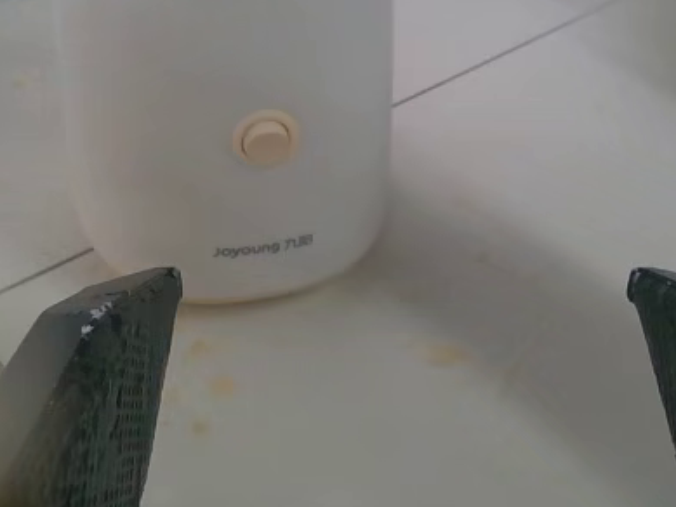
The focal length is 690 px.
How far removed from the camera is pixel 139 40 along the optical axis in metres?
0.211

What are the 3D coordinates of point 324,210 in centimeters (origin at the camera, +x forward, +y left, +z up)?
(24.6, 0.5, 1.6)

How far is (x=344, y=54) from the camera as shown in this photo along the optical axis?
0.220 m

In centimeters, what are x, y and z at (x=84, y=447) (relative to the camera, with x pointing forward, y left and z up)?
(6.5, 2.4, -1.8)

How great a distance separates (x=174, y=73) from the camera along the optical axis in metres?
0.212

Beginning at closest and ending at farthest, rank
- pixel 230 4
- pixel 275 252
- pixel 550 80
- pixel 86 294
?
pixel 86 294 < pixel 230 4 < pixel 275 252 < pixel 550 80

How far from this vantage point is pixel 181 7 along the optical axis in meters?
0.199

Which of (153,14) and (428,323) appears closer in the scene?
(153,14)

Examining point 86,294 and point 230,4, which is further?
point 230,4

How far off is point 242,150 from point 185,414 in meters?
0.088

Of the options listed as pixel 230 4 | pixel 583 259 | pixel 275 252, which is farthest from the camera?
pixel 583 259

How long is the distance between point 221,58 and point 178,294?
123 millimetres

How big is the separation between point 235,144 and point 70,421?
0.166 meters

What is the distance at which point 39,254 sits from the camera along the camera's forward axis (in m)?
0.275

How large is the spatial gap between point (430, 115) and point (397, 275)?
0.427 feet

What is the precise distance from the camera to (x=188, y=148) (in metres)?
0.225

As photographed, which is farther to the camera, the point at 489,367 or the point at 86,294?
the point at 489,367

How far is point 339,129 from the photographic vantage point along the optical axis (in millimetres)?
233

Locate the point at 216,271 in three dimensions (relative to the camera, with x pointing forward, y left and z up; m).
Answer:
(0.252, 0.044, -0.006)

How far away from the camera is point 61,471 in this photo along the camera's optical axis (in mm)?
61

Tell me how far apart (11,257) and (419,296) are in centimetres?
16.4

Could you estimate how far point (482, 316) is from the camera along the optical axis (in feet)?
0.901
